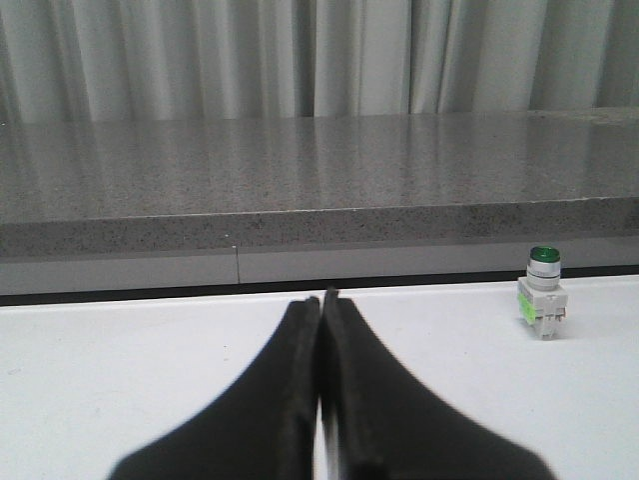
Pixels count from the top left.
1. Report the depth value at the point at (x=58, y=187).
around 60.9 cm
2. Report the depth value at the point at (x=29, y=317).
around 50.3 cm
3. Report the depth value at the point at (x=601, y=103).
around 117.2 cm
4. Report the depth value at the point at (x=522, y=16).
around 107.1 cm
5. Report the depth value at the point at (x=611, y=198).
around 52.3 cm
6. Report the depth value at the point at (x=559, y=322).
around 44.2 cm
